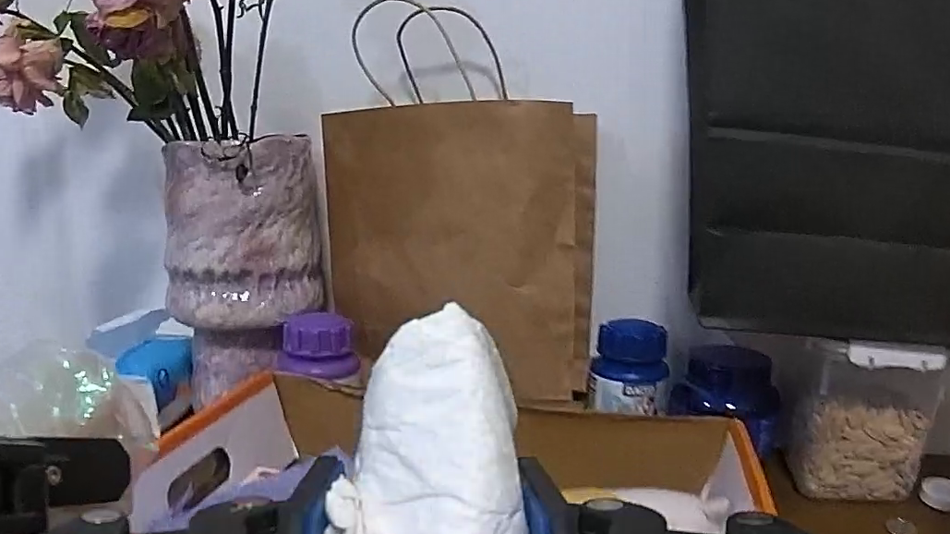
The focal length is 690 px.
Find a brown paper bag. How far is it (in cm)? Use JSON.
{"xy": [469, 205], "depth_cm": 48.7}
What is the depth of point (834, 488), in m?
0.418
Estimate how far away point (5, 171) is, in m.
0.726
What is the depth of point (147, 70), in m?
0.496
